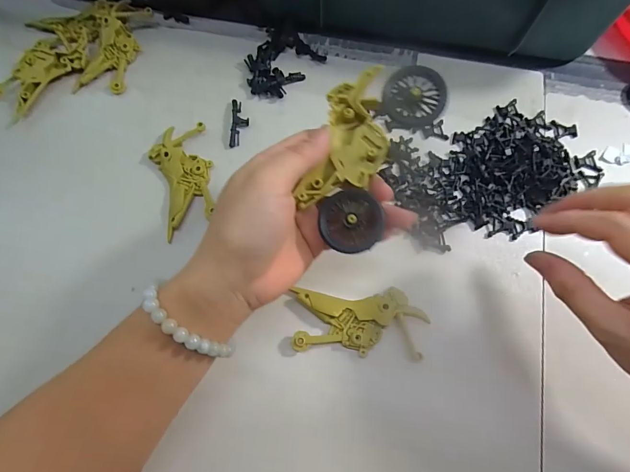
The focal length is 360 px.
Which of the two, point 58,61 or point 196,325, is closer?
point 196,325

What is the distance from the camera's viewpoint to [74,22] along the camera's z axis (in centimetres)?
35.6

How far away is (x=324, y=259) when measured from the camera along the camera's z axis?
29.2cm

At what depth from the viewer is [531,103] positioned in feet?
1.086

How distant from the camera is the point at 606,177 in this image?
30.3 cm

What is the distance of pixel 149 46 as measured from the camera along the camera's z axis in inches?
14.05

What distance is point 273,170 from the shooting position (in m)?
0.185

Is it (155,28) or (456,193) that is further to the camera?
(155,28)

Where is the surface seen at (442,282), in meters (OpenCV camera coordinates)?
(0.098, 0.035, 0.273)

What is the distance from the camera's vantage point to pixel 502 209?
293mm

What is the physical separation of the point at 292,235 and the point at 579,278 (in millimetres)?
163

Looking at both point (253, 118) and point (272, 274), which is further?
point (253, 118)

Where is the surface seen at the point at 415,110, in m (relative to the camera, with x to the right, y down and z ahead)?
(0.060, -0.075, 0.212)

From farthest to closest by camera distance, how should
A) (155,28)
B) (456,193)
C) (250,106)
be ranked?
(155,28)
(250,106)
(456,193)

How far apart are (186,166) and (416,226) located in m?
0.200

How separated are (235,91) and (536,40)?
0.909ft

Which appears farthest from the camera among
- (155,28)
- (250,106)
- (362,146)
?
(155,28)

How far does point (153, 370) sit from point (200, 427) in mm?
81

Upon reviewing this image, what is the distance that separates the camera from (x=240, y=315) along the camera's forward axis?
202mm

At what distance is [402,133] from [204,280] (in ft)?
0.735

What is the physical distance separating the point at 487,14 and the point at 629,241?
28.4cm

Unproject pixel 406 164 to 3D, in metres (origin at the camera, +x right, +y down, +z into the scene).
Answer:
(0.080, -0.062, 0.309)

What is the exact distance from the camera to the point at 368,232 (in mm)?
202
